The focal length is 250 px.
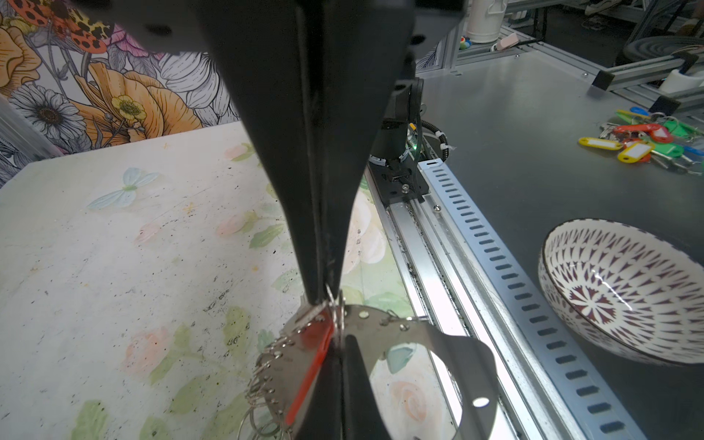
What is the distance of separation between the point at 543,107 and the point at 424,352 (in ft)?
1.598

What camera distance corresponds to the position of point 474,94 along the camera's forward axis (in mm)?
526

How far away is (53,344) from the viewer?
27.4 cm

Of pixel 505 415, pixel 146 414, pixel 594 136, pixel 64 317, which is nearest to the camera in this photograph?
pixel 505 415

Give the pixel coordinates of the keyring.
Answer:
(640, 147)

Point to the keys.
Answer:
(306, 393)

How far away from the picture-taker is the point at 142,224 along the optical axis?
0.383 m

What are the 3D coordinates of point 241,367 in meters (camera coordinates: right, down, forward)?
(-0.098, 0.141, 0.238)

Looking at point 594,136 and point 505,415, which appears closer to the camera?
point 505,415

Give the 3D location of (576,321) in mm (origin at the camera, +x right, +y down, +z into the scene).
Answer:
(174, 76, 184)

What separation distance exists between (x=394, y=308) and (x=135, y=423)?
25.3 cm

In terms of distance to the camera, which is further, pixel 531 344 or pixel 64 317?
pixel 64 317

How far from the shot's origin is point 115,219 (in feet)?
1.302

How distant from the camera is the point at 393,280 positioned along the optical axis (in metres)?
0.280

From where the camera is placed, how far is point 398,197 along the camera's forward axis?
352 millimetres

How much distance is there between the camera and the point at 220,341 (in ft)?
0.840

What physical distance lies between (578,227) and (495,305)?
101 mm

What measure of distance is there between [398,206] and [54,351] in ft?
1.401

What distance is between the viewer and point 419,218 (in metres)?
0.331
